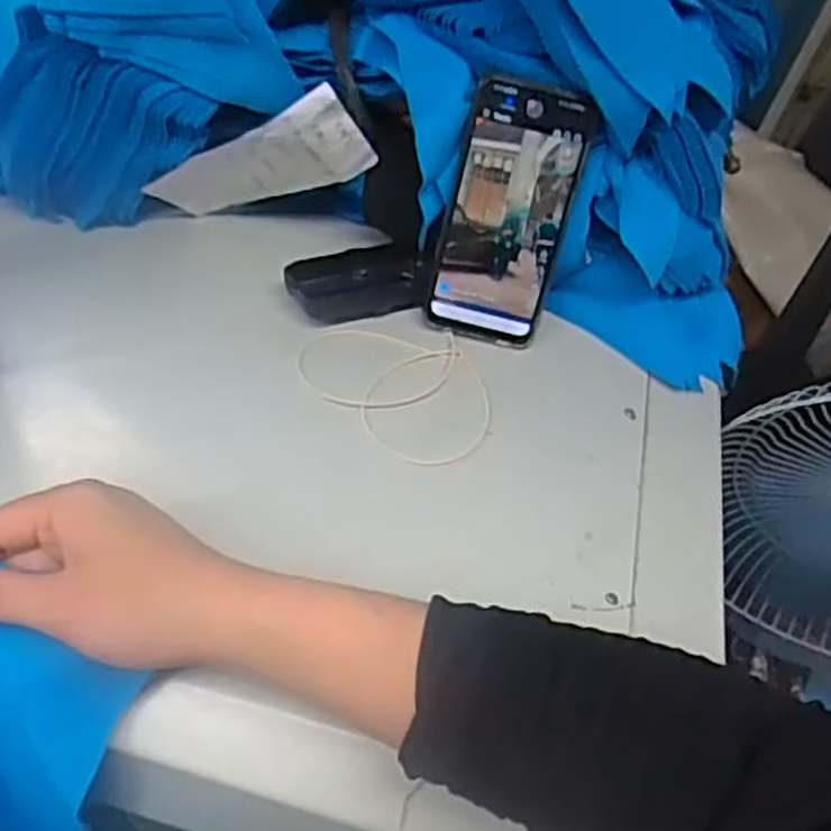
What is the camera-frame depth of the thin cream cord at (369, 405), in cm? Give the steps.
Edges: (330, 327), (475, 450)
True size across the line of sight ≈ 11.9 cm
Size in the image = √((475 − 330)² + (450 − 327)²) = 190 px
Focal length ≈ 860 px
Depth = focal length × true size ÷ size in the image = 860 × 11.9 ÷ 190 = 53.9 cm
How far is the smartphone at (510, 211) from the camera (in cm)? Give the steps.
Edges: (544, 86), (479, 338)
True size across the line of sight ≈ 16.8 cm
Size in the image = √((544 − 479)² + (338 − 86)²) = 260 px
Depth = focal length × true size ÷ size in the image = 860 × 16.8 ÷ 260 = 55.6 cm
